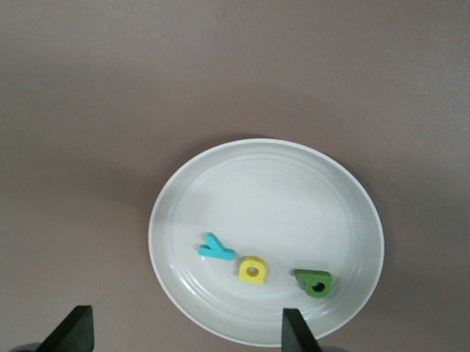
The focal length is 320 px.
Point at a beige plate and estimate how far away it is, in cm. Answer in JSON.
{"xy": [293, 176], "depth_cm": 26.6}
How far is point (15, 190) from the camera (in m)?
0.33
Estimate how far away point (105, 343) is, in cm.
38.1
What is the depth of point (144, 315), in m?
0.35
